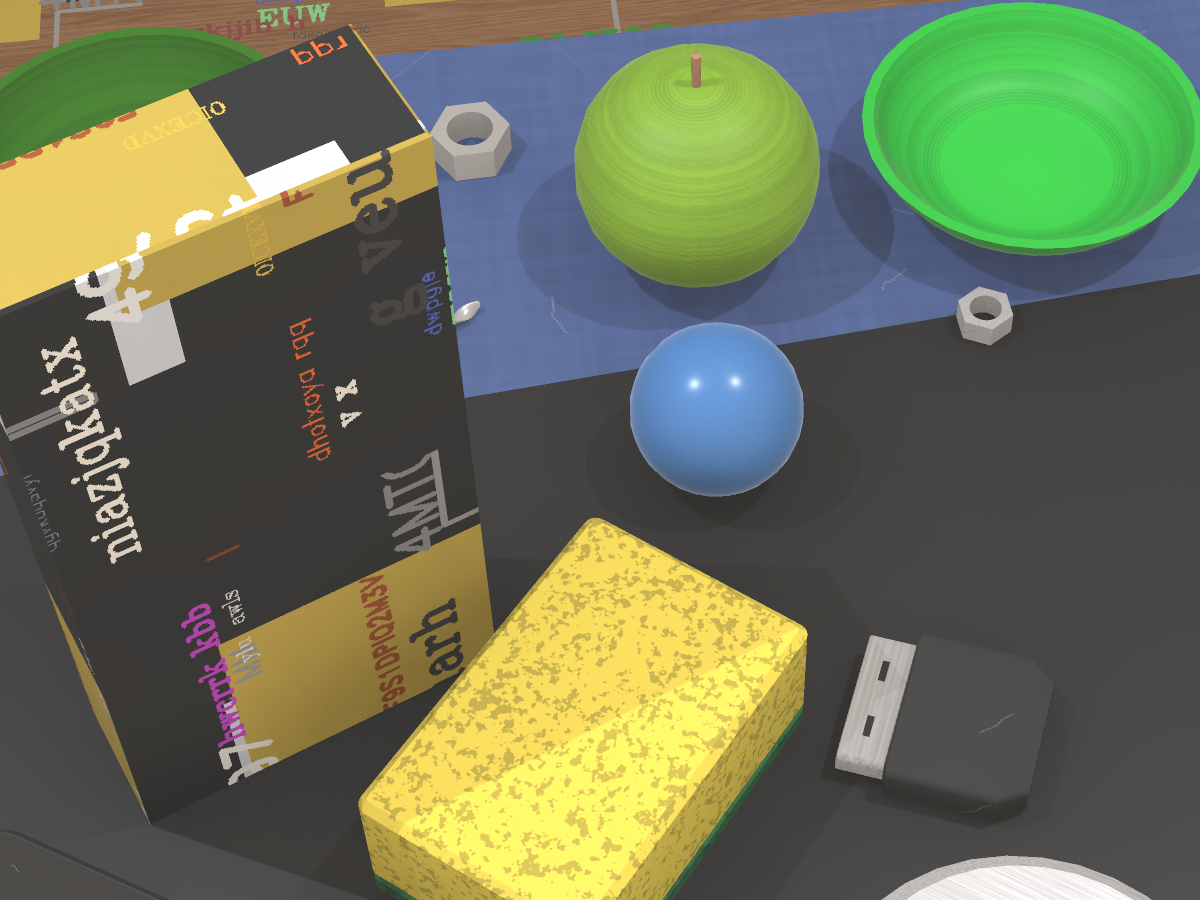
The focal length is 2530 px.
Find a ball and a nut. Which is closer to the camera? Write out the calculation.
Ball: at (716, 409), depth ≈ 60.2 cm
Nut: at (986, 305), depth ≈ 66.4 cm
Comparison: 60.2 < 66.4
Closer: ball
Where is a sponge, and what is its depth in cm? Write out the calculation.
Position in the image: (591, 736)
Edges: (466, 667), (712, 844)
Size in pixels = sqrt((712 - 466)^2 + (844 - 667)^2) = 303 px
True size ≈ 6.9 cm
Distance = focal length * true size / size in pixels = 2530 * 6.9 / 303 = 57.6 cm
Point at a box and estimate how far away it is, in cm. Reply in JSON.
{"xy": [242, 415], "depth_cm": 49.4}
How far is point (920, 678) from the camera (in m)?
0.59
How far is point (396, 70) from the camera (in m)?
0.73
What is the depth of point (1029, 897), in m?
0.44
